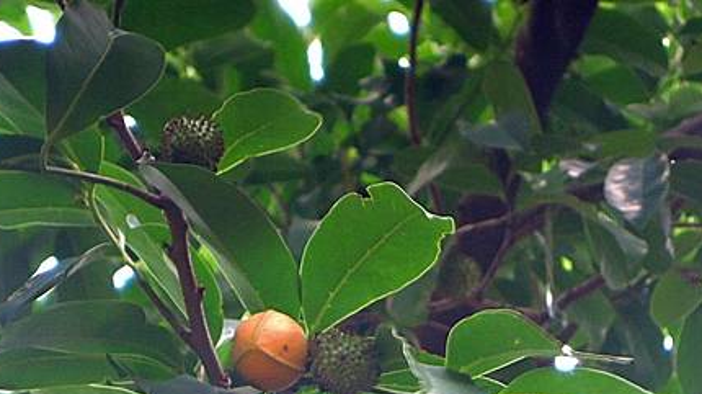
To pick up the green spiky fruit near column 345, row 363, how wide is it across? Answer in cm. About 3.0 cm, judging by the image.
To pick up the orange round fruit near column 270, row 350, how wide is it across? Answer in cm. About 3.1 cm, judging by the image.
